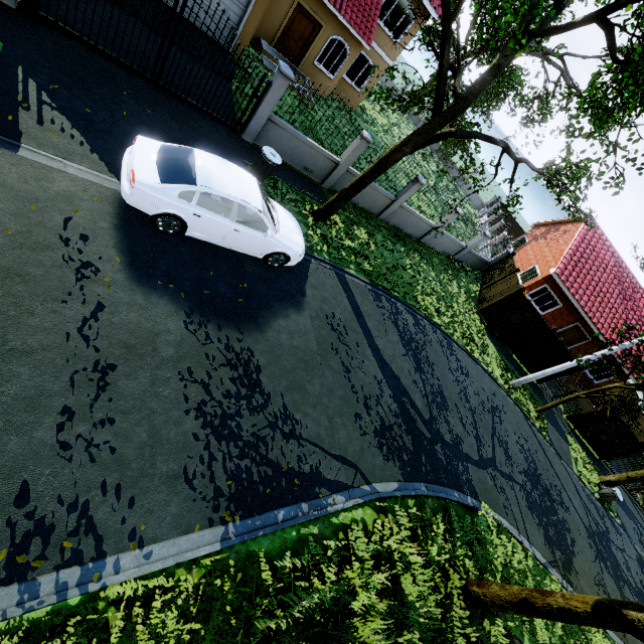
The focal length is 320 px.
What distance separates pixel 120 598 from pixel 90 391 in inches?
106

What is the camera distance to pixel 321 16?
15.0 metres

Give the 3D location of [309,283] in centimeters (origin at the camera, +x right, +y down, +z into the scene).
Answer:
(-38, -116, 963)

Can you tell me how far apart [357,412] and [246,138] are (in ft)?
31.3

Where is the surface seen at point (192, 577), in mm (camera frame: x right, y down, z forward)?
(-1838, 3627, 4578)

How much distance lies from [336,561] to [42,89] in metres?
11.1

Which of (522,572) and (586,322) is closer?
(522,572)

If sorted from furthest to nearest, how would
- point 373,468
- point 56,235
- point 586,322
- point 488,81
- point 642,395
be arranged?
point 642,395 → point 586,322 → point 488,81 → point 373,468 → point 56,235

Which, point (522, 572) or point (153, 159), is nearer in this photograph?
point (153, 159)

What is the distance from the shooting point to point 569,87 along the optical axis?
3089cm

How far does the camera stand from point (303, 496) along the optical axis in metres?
6.26

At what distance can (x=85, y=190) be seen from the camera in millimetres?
6273

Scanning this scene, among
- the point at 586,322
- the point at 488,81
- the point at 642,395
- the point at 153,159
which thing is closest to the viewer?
the point at 153,159

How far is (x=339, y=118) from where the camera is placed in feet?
60.5

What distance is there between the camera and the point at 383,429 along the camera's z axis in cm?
870

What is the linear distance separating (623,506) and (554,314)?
12.2 m

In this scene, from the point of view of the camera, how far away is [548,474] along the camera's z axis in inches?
574

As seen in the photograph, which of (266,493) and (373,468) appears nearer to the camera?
(266,493)

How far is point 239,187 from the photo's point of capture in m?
7.16

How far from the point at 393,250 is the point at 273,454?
11.2 meters

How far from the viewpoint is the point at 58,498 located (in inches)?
159

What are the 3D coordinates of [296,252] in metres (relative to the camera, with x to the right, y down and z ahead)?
(-0.69, -1.87, 8.62)

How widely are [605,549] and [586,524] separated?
1.50 metres
